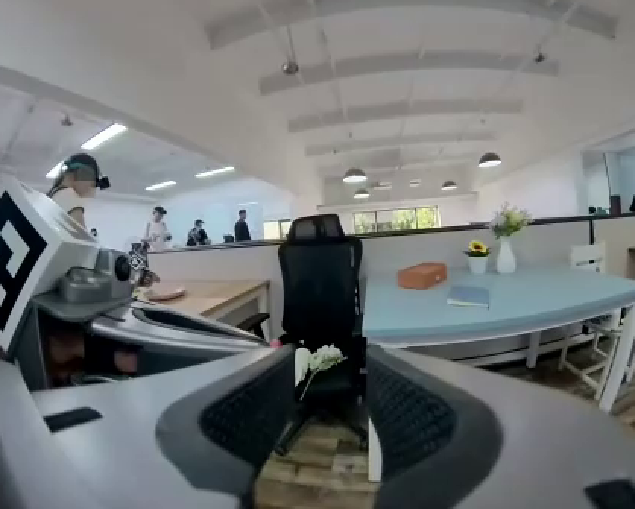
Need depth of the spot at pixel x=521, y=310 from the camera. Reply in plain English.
In this image, the depth of the spot at pixel x=521, y=310 is roughly 55 centimetres.
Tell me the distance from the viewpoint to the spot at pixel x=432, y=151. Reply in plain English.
The camera sees the spot at pixel x=432, y=151 at a depth of 548 centimetres.
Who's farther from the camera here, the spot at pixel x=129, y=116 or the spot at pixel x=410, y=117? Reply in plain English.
Comparing how far the spot at pixel x=129, y=116 and the spot at pixel x=410, y=117 are from the camera, the farther is the spot at pixel x=410, y=117.
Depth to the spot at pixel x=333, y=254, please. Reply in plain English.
The spot at pixel x=333, y=254 sits 130 centimetres from the camera.
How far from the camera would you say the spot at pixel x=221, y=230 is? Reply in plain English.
The spot at pixel x=221, y=230 lies at roughly 534 centimetres from the camera.
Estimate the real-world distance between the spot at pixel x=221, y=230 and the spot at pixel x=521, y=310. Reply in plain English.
The real-world distance between the spot at pixel x=221, y=230 and the spot at pixel x=521, y=310 is approximately 568 centimetres.
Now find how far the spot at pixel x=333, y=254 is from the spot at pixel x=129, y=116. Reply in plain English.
Between the spot at pixel x=129, y=116 and the spot at pixel x=333, y=254, the distance is 221 centimetres.
